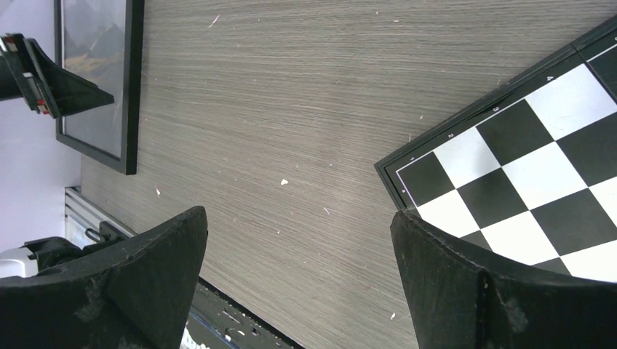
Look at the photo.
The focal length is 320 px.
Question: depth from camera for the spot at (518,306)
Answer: around 0.062 m

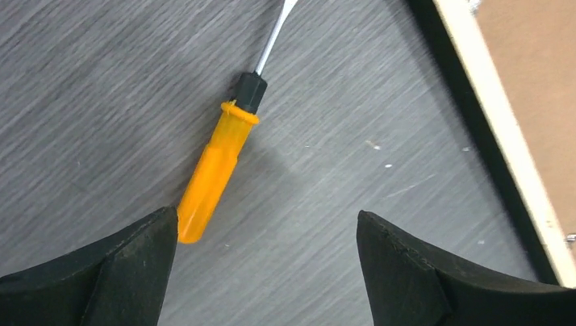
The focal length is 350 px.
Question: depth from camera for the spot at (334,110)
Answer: around 0.191 m

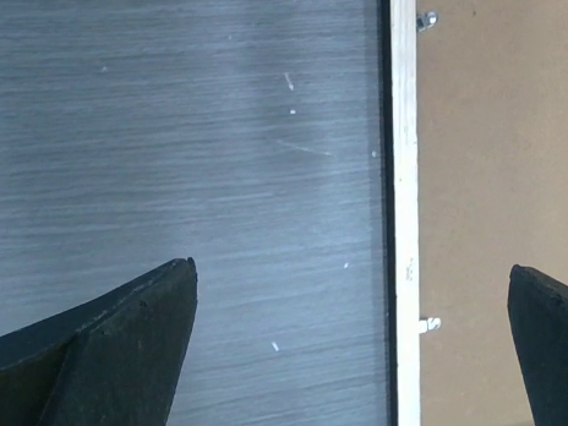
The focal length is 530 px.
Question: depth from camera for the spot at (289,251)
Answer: around 0.334 m

